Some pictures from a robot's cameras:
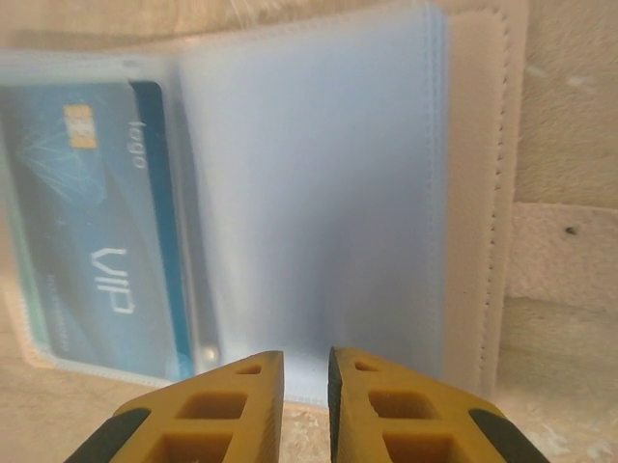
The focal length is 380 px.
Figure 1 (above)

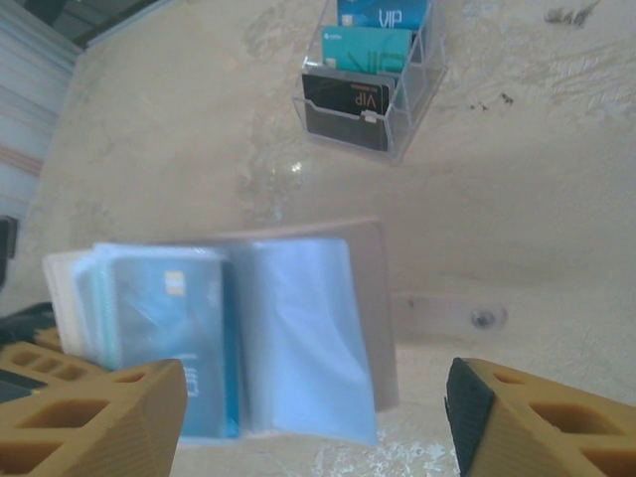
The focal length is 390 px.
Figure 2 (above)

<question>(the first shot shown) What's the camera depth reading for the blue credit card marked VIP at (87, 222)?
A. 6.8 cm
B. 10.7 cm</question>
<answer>B</answer>
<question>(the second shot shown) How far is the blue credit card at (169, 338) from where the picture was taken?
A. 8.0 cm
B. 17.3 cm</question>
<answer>B</answer>
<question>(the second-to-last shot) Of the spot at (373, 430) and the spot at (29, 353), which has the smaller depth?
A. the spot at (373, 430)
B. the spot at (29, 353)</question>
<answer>A</answer>
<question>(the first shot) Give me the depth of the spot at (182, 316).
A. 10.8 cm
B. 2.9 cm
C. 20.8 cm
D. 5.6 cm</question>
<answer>A</answer>
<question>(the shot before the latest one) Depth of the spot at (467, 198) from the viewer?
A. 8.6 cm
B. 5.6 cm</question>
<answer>A</answer>
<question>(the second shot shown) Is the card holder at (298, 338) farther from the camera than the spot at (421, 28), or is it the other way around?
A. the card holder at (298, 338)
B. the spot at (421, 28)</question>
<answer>B</answer>
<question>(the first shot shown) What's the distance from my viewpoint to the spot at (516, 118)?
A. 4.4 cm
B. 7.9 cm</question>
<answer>B</answer>
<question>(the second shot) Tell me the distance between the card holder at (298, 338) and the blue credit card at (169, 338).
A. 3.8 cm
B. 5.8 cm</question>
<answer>B</answer>
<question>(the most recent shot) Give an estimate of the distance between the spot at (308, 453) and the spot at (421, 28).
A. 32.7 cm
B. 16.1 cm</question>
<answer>A</answer>
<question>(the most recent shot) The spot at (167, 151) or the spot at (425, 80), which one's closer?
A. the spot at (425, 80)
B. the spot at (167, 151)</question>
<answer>A</answer>
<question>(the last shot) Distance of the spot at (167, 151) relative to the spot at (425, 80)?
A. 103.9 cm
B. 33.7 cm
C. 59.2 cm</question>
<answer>B</answer>
